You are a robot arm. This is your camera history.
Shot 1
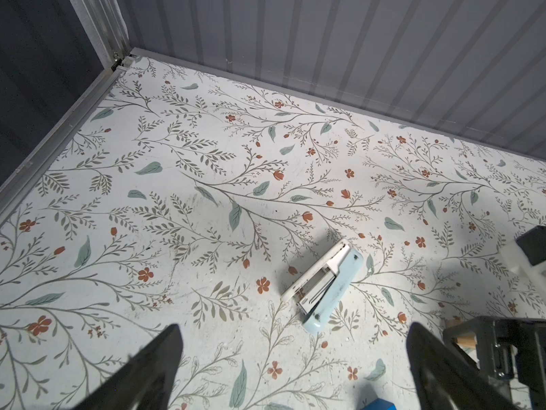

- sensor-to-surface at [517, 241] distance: 20.8 cm
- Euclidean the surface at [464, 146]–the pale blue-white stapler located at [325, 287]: 42.3 cm
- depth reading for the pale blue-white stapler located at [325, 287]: 25.0 cm
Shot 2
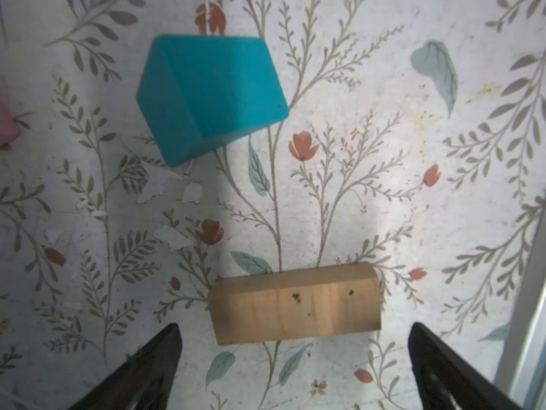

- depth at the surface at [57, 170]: 11.4 cm
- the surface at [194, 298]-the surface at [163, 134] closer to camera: the surface at [163, 134]
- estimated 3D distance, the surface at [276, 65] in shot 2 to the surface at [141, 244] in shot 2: 9.9 cm
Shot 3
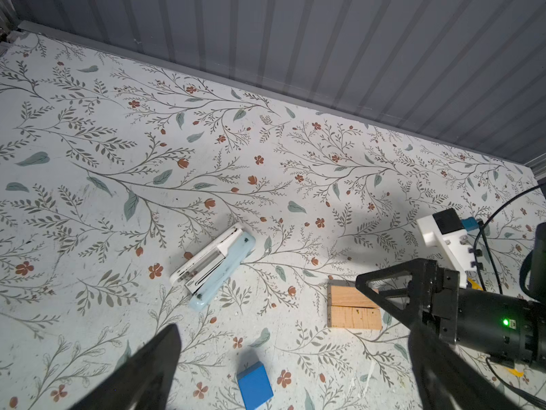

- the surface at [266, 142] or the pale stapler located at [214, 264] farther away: the surface at [266, 142]
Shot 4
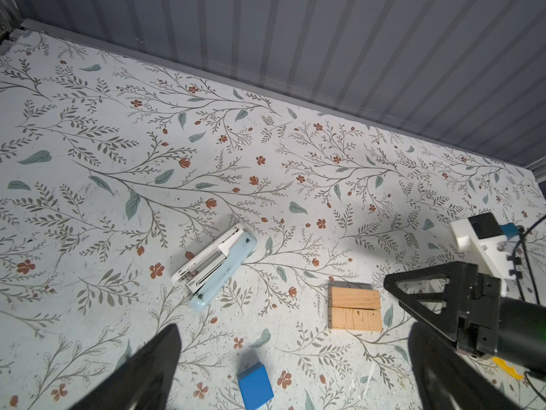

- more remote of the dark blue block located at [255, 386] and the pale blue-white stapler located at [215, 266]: the pale blue-white stapler
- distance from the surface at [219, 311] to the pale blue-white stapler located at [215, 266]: 5.3 cm
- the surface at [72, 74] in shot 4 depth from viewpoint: 39.0 cm
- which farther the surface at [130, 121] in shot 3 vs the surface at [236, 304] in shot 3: the surface at [130, 121] in shot 3
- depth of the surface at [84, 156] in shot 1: 32.6 cm
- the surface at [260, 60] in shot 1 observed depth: 44.3 cm
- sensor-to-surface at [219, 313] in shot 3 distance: 29.1 cm
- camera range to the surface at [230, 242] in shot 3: 30.2 cm
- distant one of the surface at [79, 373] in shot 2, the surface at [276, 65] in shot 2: the surface at [79, 373] in shot 2
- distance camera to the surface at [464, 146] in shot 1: 43.0 cm
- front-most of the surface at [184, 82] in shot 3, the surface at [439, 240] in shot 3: the surface at [439, 240] in shot 3
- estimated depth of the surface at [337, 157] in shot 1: 37.7 cm
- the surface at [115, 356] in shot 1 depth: 23.0 cm
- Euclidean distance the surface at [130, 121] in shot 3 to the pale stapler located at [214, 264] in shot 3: 25.5 cm
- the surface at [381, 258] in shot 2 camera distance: 10.5 cm
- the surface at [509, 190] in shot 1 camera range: 38.9 cm
